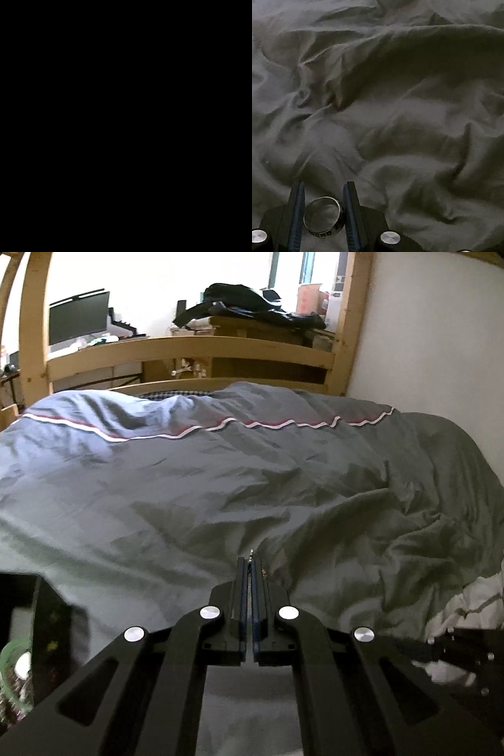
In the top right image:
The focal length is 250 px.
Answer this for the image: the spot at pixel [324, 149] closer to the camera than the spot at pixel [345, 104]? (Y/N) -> Y
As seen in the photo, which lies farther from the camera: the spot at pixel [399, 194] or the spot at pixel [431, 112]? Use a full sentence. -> Of the spot at pixel [399, 194] and the spot at pixel [431, 112], the one sitting further away is the spot at pixel [431, 112].
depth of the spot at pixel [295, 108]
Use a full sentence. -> The spot at pixel [295, 108] lies at roughly 8.2 in from the camera.
